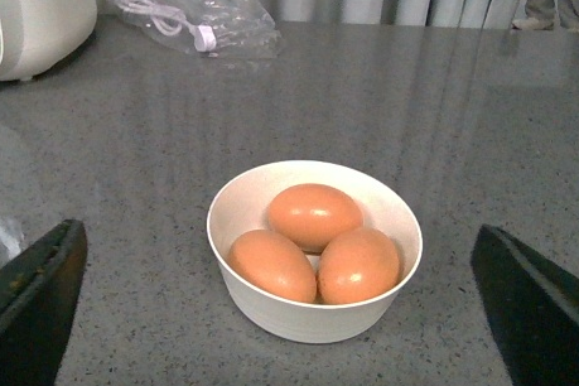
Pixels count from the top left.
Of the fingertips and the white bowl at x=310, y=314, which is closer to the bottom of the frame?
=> The white bowl at x=310, y=314 is closer to the bottom edge than the fingertips.
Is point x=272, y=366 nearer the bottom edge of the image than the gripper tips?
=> Yes.
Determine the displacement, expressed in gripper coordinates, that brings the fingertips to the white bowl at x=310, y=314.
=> It's 3.1 centimeters right, 13.0 centimeters down and 8.8 centimeters forward in the gripper's frame.
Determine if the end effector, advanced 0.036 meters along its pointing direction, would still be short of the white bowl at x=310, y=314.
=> yes
